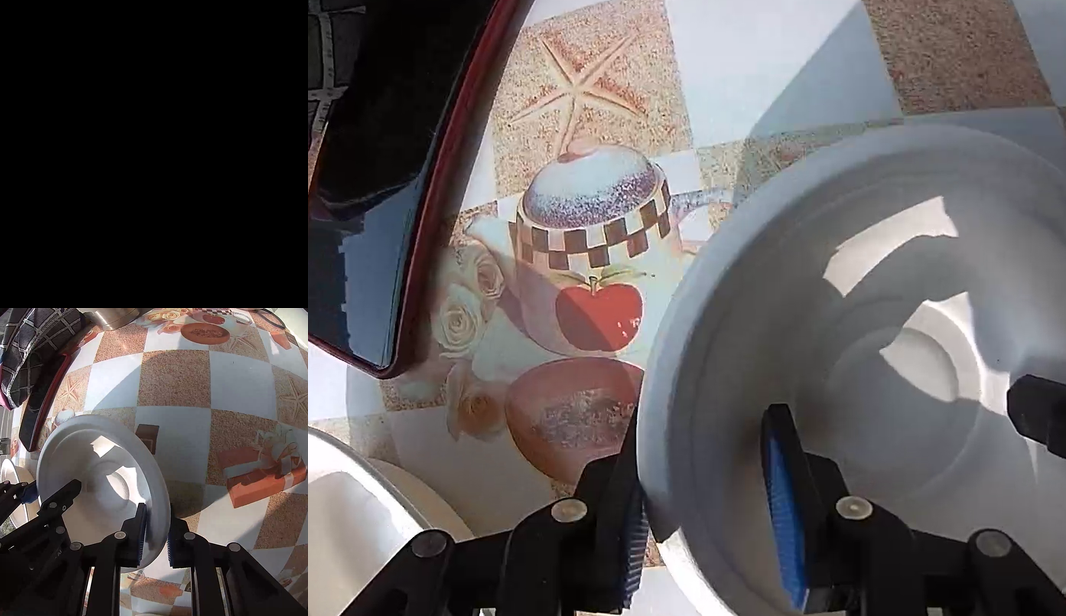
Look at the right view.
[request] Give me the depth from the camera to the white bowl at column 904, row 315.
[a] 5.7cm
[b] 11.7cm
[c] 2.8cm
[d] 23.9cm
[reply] [b] 11.7cm
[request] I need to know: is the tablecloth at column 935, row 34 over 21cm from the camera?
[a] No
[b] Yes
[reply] [a] No
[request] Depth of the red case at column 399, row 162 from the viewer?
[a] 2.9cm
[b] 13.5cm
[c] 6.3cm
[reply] [b] 13.5cm
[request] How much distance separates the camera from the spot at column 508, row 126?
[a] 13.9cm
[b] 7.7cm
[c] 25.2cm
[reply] [a] 13.9cm
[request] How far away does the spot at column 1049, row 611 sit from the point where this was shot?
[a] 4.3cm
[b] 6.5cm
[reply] [a] 4.3cm
